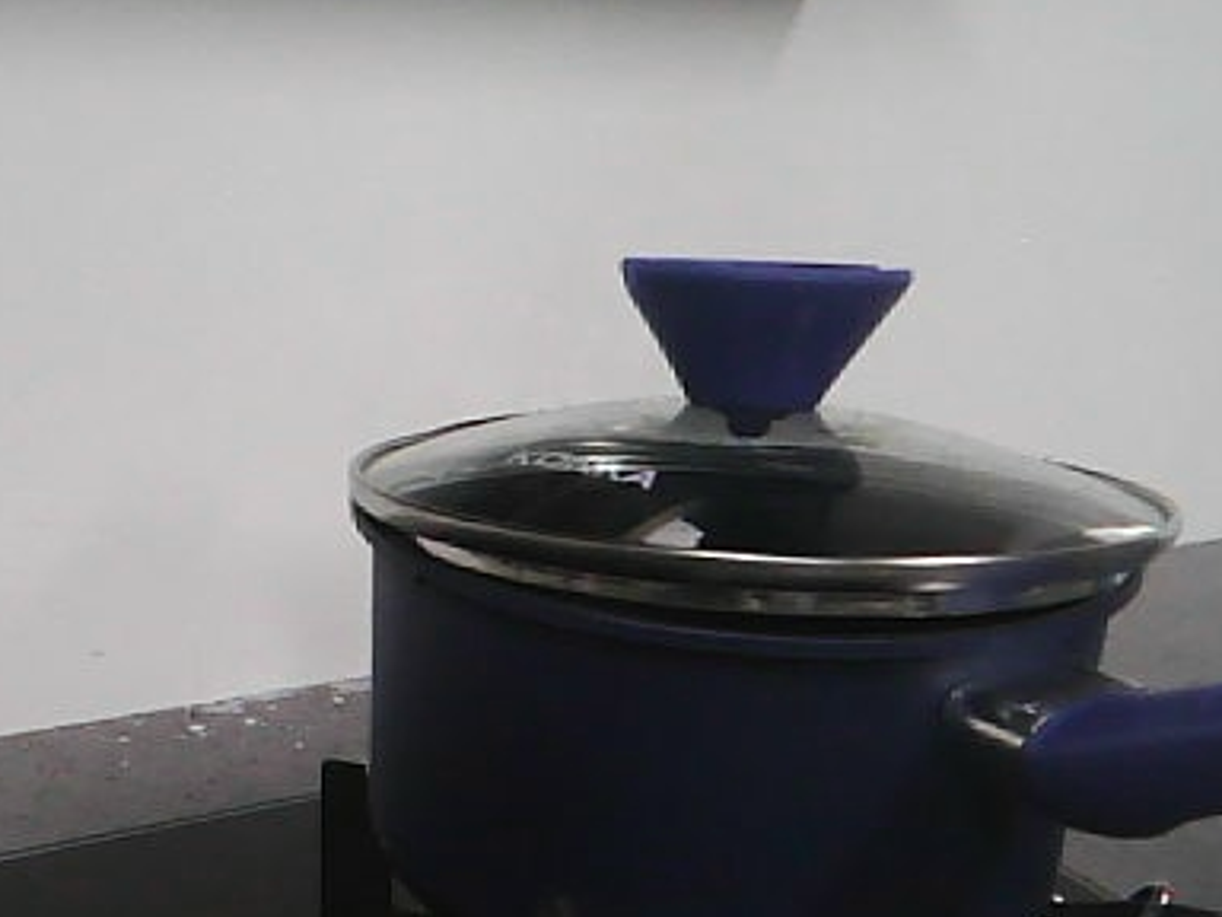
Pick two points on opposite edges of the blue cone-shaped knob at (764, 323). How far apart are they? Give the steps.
Physical span ≈ 3.2 cm
Opposite edges: (761, 416), (767, 263)
Apparent span = sqrt((767 - 761)^2 + (416 - 263)^2) = 153 px
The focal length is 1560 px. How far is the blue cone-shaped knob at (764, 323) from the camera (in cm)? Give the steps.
Depth = focal length * physical span / apparent span = 1560 * 3.2 / 153 = 32.6 cm
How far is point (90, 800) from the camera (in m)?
0.52
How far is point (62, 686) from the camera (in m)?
0.57
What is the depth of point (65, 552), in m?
0.56
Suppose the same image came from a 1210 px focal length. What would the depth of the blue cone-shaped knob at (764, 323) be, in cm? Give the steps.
Depth = focal length * physical span / apparent span = 1210 * 3.2 / 153 = 25.3 cm
